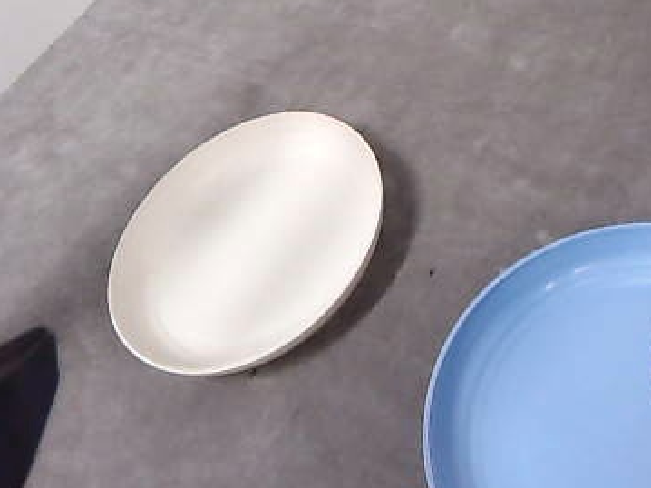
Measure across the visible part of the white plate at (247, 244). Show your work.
Actual span ≈ 19.4 cm
Edges: (138, 355), (358, 134)
Span in pixels = √((358 − 138)² + (355 − 134)²) = 312 px
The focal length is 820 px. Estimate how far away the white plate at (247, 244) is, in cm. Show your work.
Depth = focal length × actual span ÷ span in pixels = 820 × 19.4 ÷ 312 = 51.0 cm
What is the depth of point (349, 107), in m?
0.594
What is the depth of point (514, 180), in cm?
48.9
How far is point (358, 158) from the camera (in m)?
0.528
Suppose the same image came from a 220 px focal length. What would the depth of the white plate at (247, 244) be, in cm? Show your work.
Depth = focal length × actual span ÷ span in pixels = 220 × 19.4 ÷ 312 = 13.7 cm
